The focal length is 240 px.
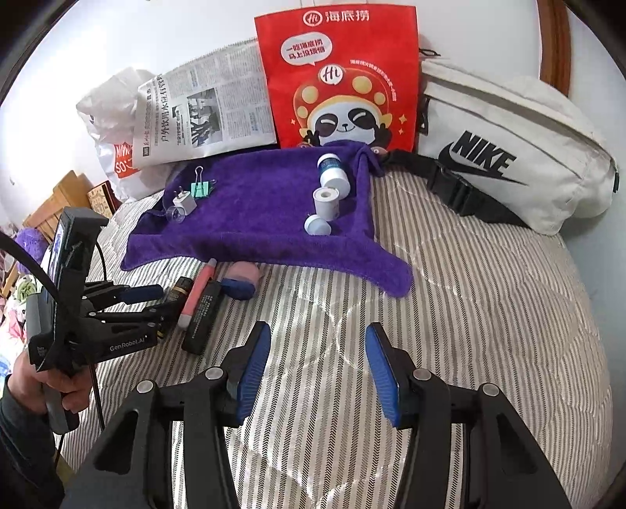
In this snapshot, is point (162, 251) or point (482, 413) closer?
point (482, 413)

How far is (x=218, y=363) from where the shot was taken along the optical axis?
18.8 centimetres

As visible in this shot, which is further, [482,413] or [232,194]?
[232,194]

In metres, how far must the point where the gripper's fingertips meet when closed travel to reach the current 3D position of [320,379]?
0.067

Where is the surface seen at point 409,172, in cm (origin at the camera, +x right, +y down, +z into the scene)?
(14.6, -15.0, 34.3)

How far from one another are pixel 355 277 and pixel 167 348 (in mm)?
204

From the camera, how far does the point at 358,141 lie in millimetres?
325

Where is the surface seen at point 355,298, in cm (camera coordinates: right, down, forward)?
(3.4, 2.8, 21.4)

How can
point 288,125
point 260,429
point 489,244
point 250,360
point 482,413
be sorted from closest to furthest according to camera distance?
point 482,413 < point 250,360 < point 260,429 < point 489,244 < point 288,125

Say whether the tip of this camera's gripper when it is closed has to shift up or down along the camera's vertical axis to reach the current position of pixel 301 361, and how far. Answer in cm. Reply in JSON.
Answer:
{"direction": "down", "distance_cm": 4.0}

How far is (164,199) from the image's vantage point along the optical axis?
13.08 inches

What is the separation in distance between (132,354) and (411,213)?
1.218ft

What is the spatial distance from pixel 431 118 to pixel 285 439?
1.371 feet

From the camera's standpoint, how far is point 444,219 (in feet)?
0.884

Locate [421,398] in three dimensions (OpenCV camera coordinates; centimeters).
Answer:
(3.4, 4.3, 6.5)

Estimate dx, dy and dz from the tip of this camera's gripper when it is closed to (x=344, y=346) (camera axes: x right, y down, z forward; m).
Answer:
(0.020, 0.028, 0.059)

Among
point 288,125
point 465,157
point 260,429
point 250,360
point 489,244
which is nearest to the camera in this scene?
point 250,360

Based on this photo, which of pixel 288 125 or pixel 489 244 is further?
pixel 288 125

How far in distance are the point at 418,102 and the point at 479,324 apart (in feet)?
1.020

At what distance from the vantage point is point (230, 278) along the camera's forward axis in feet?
0.740

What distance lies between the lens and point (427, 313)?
0.643 ft

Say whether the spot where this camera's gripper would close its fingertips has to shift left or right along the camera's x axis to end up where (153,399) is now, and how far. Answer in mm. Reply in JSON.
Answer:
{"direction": "left", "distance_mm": 55}

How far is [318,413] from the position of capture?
155mm

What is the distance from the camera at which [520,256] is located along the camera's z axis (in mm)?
219

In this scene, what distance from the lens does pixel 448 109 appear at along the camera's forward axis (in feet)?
0.810

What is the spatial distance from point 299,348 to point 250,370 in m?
0.113

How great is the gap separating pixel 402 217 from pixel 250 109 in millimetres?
293
